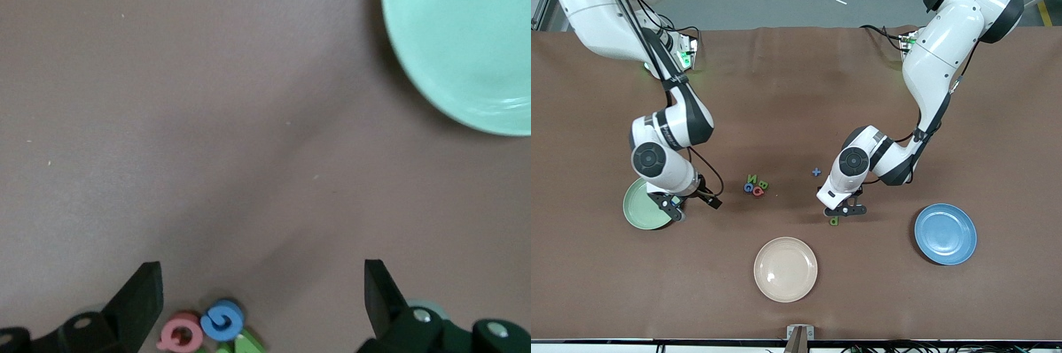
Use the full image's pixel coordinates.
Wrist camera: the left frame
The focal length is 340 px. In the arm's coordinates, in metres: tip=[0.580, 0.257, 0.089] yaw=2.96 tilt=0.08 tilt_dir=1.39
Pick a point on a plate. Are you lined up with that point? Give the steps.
Plate: at (479, 27)
Going straight down, the gripper lands at: (270, 197)
Offset right in the picture ≈ 0.146 m
Offset up in the picture ≈ 0.120 m
Picture right, in the arm's axes = (cos(yaw), sin(yaw)) = (cos(2.96), sin(2.96)) = (-0.984, 0.181)
Picture up, in the arm's axes = (-sin(yaw), cos(yaw)) = (-0.181, -0.984)
Move = offset right × picture right + offset up × picture up = 0.146 × (-0.984, 0.181) + 0.120 × (-0.181, -0.984) = (-0.165, -0.092) m
Goal = tip + move = (0.580, 0.257) + (-0.165, -0.092) = (0.415, 0.165) m
Distance to move = √((-0.165)² + (-0.092)²) = 0.189 m
Lined up (within 0.02 m)? 0.189 ≥ 0.02, so no
